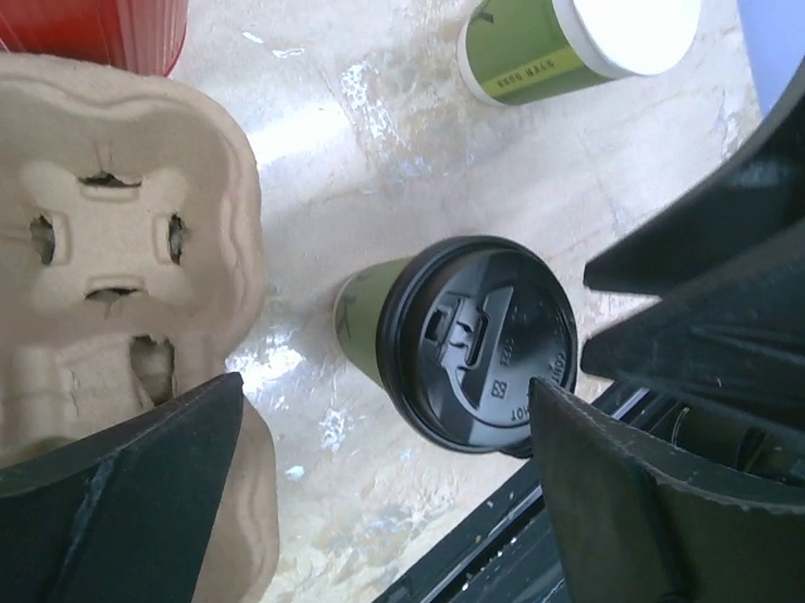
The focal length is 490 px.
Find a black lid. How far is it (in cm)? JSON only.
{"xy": [476, 320], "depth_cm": 18.7}
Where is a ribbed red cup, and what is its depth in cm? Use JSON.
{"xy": [135, 37], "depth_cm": 16.7}
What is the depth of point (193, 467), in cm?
11.3
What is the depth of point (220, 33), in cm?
24.4
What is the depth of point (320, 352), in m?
0.283
